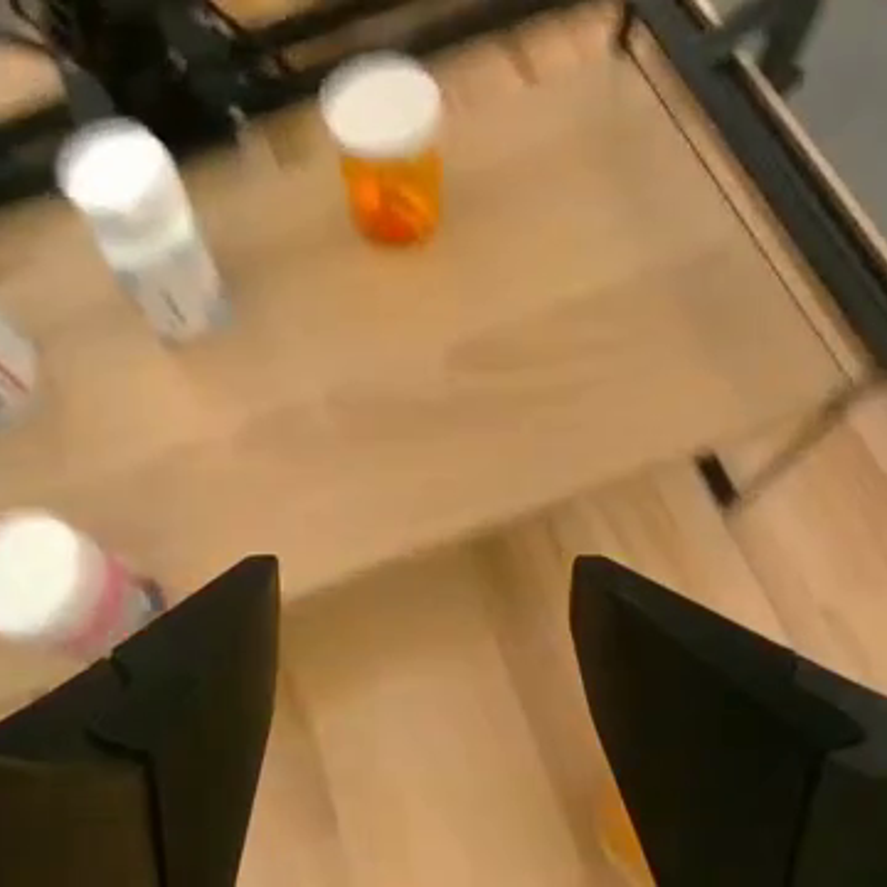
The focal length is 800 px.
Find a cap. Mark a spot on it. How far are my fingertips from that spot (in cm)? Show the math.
Where the fingertips would meet: pixel (435, 586), depth ≈ 10.9 cm
Cap: pixel (378, 89), depth ≈ 30.9 cm
Ahead = object depth - fingertip depth = 30.9 - 10.9 = 20.0 cm
Right of the fingertips ≈ -0.3 cm
Down from the fingertips ≈ -15.8 cm
Distance = √(ahead² + right² + down²) = √(20.0² + (-0.3)² + (-15.8)²) = 25.5 cm
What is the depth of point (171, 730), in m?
0.063
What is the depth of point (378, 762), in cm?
42.1
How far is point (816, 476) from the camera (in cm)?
44.7
